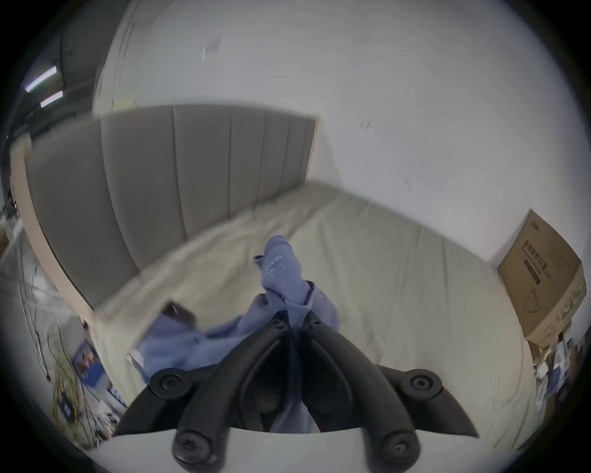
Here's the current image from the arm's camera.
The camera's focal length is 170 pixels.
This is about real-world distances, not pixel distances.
The segment joining the point at (414, 234) and the point at (168, 260) has a length of 38 in.
The point at (390, 98) has a depth from the camera of 25 in.
From the point at (311, 377) to the point at (390, 300) it is 16 in.
Of the point at (414, 234) and the point at (390, 300), the lower depth value goes to the point at (390, 300).
The straight-line distance between the point at (390, 98) and the point at (240, 179) is 34 in.
